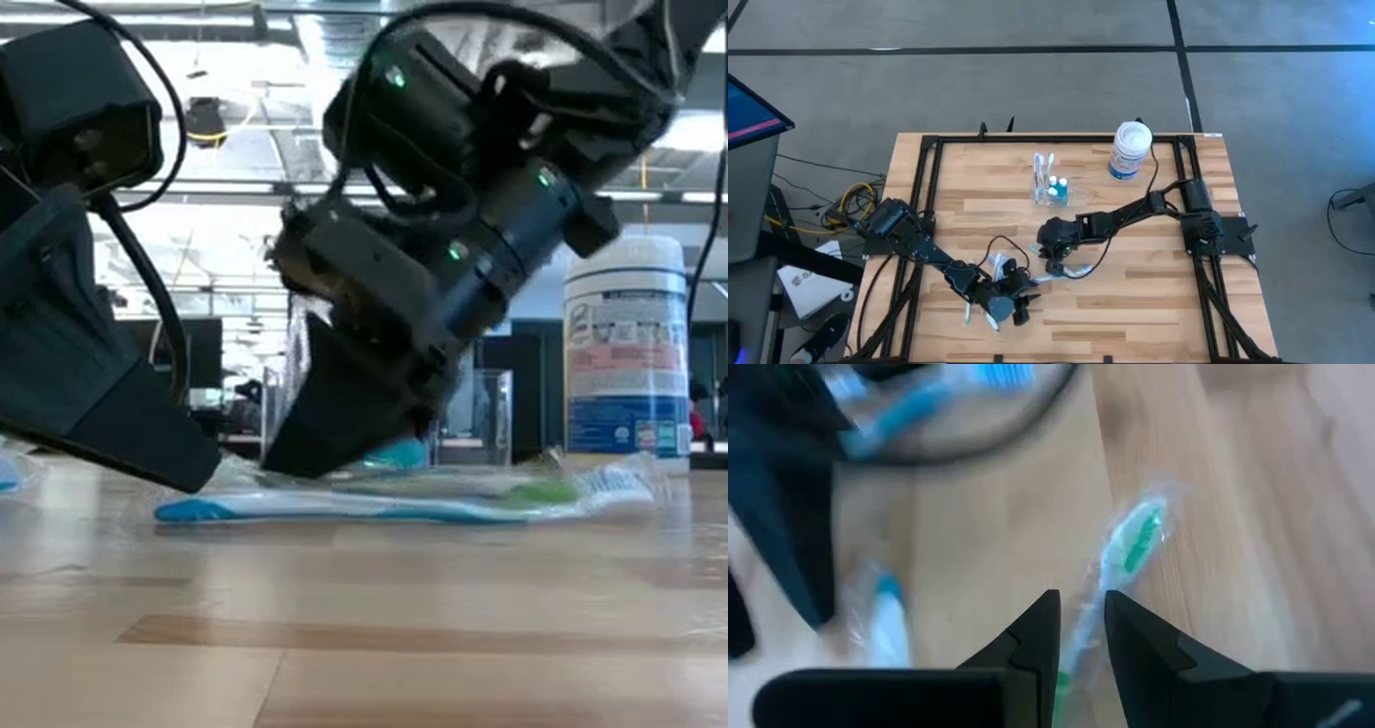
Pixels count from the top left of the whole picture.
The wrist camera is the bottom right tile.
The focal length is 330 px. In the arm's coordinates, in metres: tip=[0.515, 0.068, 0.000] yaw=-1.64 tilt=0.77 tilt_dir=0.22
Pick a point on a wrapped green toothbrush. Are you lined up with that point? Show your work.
Wrapped green toothbrush: pixel (1127, 546)
Where the gripper would land, going straight down: (1086, 606)
Error right in the image ≈ 0.016 m
Error up in the image ≈ 0.021 m
Image right, in the arm's axes = (cos(yaw), sin(yaw)) = (cos(-1.64), sin(-1.64)) = (-0.069, -0.998)
Image up, in the arm's axes = (-sin(yaw), cos(yaw)) = (0.998, -0.069)
Move = error right · image right + error up · image up = 0.016 · (-0.069, -0.998) + 0.021 · (0.998, -0.069) = (0.020, -0.017) m
Target = tip + move = (0.515, 0.068) + (0.020, -0.017) = (0.535, 0.051) m
Length of the move = √(0.020² + (-0.017)²) = 0.026 m
Lined up (within 0.02 m)? 0.026 ≥ 0.02, so no
